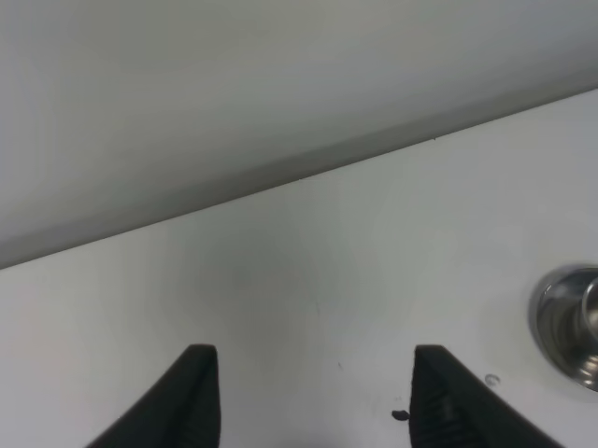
(1) Work out how far the surface at column 545, row 78 is from the camera's viewpoint. Report lengths in centimetres.
Solution: 60.3 cm
(2) hey which is further back, the teacup at column 568, row 322 or the surface at column 34, row 14
Solution: the teacup at column 568, row 322
(3) Estimate the real-world distance between the teacup at column 568, row 322 and the surface at column 360, row 416. Report lengths in centimetres.
Solution: 18.3 cm
(4) From this vantage point, how far off is the surface at column 31, row 395? Report lengths in centimetres.
Solution: 44.0 cm
